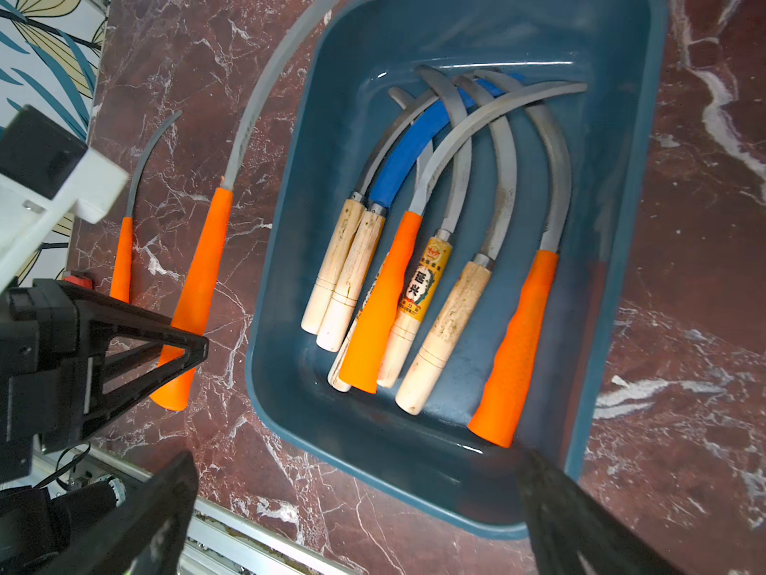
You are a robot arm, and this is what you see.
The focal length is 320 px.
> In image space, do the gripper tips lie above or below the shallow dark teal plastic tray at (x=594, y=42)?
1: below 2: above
1
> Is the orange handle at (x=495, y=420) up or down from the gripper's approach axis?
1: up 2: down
2
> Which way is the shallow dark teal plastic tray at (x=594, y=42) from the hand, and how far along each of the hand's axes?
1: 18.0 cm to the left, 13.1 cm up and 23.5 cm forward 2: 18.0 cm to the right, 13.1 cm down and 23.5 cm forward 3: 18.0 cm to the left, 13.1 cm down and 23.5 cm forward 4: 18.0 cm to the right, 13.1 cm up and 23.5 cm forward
4
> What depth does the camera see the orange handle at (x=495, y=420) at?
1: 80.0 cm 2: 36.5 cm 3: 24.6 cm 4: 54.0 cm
3
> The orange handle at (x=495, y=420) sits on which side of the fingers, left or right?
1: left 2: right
2
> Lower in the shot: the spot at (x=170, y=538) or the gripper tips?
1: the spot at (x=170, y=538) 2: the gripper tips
1
